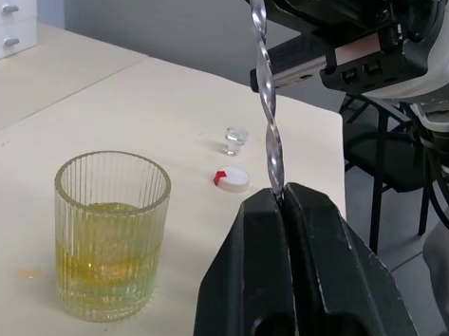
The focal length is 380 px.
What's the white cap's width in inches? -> 1.5 in.
